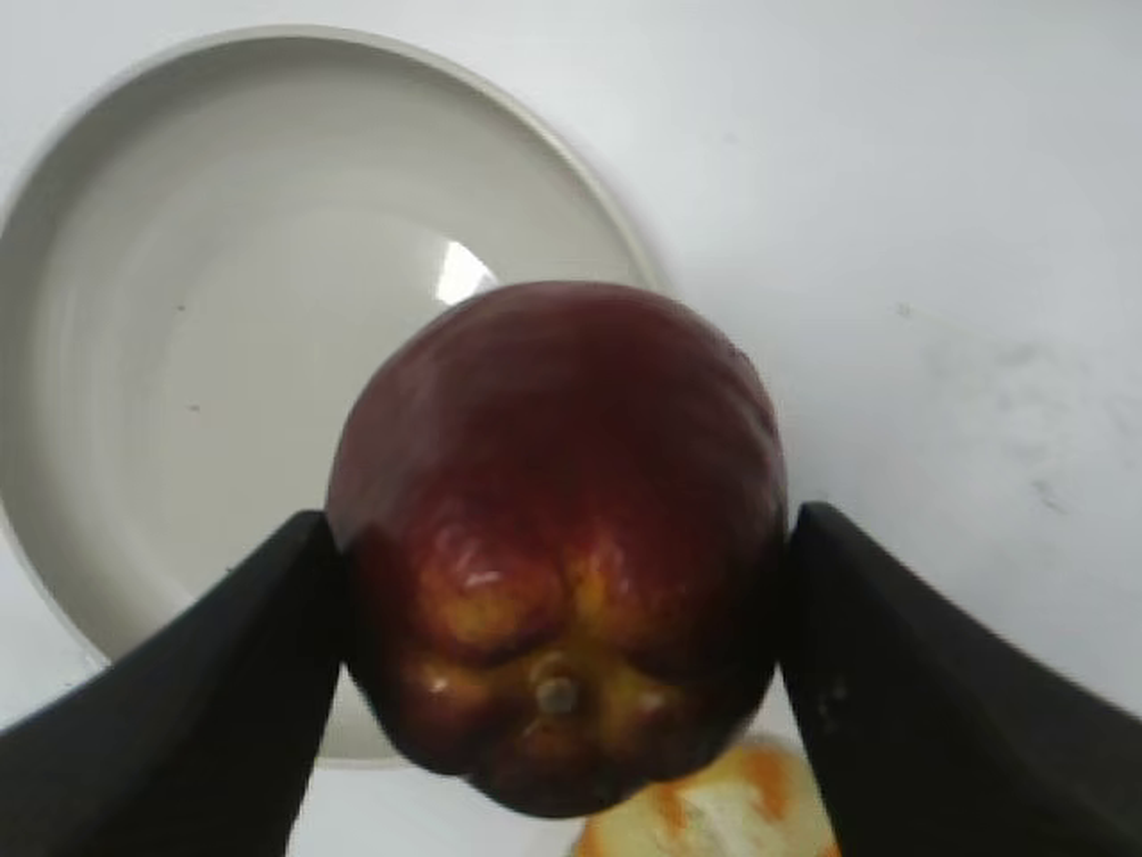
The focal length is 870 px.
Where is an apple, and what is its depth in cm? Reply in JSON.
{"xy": [562, 538], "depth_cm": 9.6}
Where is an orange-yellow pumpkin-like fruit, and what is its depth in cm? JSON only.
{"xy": [714, 827], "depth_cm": 25.2}
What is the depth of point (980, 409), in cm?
24.5
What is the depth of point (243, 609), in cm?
9.0
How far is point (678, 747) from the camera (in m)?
0.10
